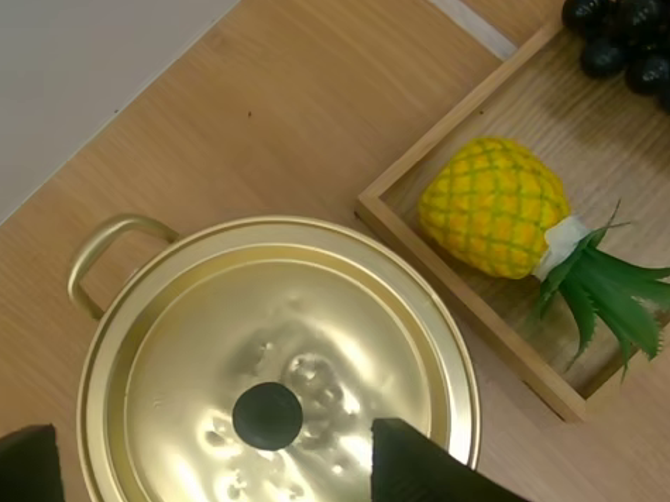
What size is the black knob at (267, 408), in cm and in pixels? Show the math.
Real size ≈ 2.5 cm
Opposite edges: (267, 382), (267, 450)
Size in pixels = 450 - 382 = 68 px
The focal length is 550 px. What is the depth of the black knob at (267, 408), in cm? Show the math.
Depth = focal length × real size / size in pixels = 550 × 2.5 / 68 = 20.2 cm
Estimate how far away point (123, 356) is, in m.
0.245
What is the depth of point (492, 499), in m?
0.078
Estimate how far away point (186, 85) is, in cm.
33.7
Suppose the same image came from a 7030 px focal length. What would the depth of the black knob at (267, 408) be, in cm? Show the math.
Depth = focal length × real size / size in pixels = 7030 × 2.5 / 68 = 258.5 cm
